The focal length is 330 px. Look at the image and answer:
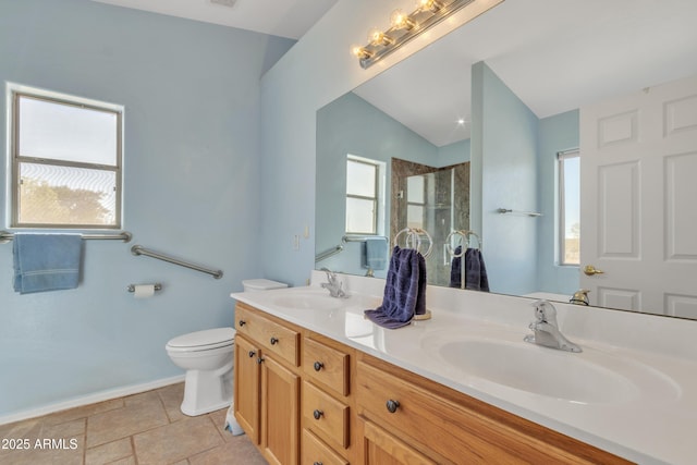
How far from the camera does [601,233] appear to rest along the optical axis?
0.94m

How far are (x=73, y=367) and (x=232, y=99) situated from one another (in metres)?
2.27

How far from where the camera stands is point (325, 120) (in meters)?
2.08

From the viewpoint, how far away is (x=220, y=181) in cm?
275

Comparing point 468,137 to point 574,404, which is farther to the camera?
point 468,137

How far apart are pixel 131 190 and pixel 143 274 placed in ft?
2.04

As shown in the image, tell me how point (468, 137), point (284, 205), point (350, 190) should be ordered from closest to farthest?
point (468, 137) → point (350, 190) → point (284, 205)

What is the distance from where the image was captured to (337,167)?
2000 millimetres

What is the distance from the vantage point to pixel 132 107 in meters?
2.39

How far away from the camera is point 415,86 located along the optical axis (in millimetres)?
1556

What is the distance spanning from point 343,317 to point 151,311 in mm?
1890

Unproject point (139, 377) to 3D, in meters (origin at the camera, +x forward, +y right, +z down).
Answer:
(2.42, -1.53, 1.06)

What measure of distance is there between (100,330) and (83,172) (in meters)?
1.10

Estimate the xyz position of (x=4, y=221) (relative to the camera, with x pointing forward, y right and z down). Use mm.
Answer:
(2012, -2090, -66)

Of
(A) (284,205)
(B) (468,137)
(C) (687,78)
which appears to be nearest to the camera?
(C) (687,78)

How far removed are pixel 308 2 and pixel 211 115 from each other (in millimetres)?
1142

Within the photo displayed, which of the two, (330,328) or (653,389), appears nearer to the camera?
(653,389)

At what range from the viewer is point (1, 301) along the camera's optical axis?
2008mm

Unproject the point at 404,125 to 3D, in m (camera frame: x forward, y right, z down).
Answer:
(1.62, 0.27, -0.52)

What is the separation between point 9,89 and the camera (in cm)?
204

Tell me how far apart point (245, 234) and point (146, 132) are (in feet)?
3.47

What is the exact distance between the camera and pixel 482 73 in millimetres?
1242

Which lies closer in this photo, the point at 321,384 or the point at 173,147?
the point at 321,384
